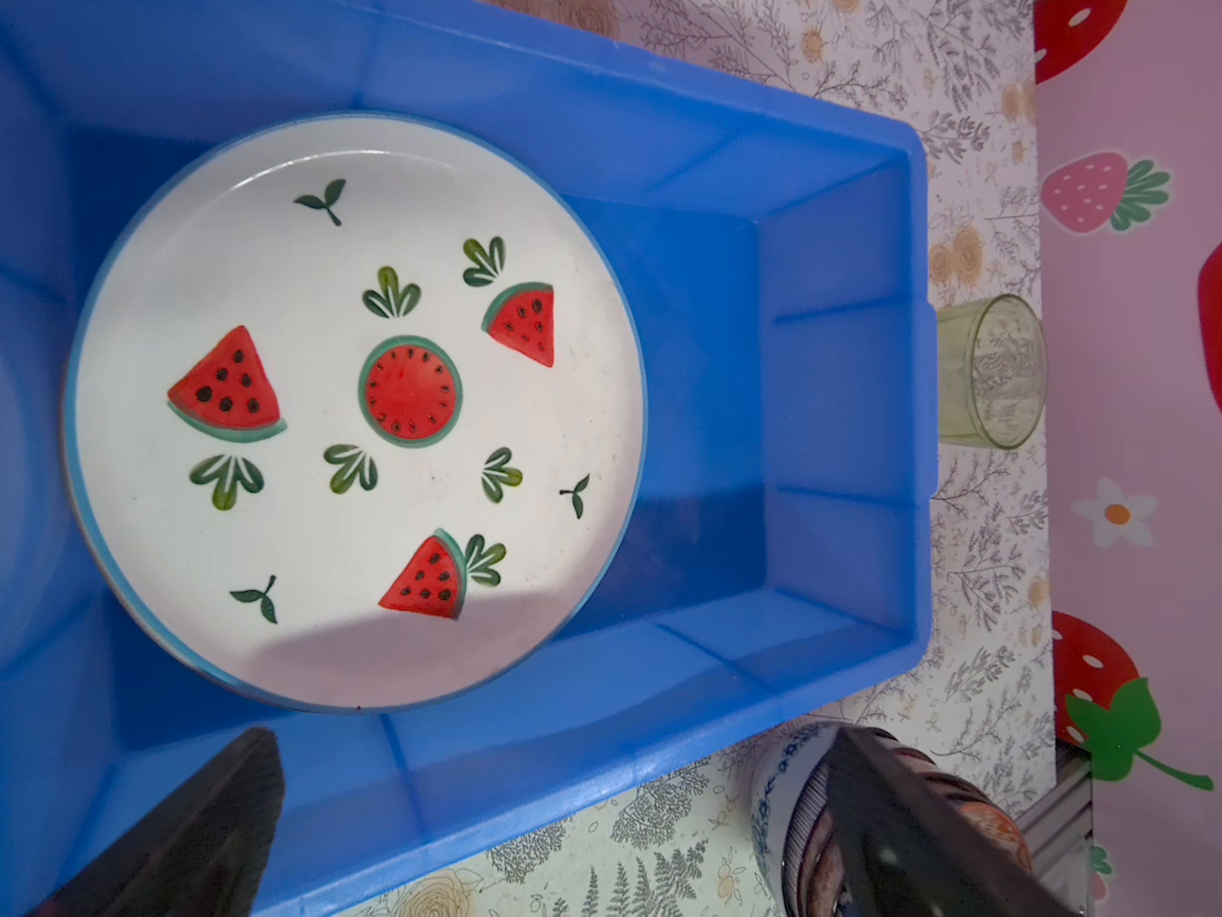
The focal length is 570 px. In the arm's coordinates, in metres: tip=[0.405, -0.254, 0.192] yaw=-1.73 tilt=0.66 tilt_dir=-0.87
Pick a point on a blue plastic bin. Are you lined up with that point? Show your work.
Blue plastic bin: pixel (54, 44)
Going straight down, the gripper lands at: (384, 578)
Error right in the picture ≈ -0.094 m
Error up in the picture ≈ 0.152 m
Picture right, in the arm's axes = (cos(yaw), sin(yaw)) = (cos(-1.73), sin(-1.73)) = (-0.159, -0.987)
Picture up, in the arm's axes = (-sin(yaw), cos(yaw)) = (0.987, -0.159)
Move = error right × picture right + error up × picture up = -0.094 × (-0.159, -0.987) + 0.152 × (0.987, -0.159) = (0.165, 0.069) m
New position = tip + move = (0.405, -0.254) + (0.165, 0.069) = (0.570, -0.185) m
Length of the move = √(0.165² + 0.069²) = 0.179 m
Lined up (within 0.02 m)? 0.179 ≥ 0.02, so no
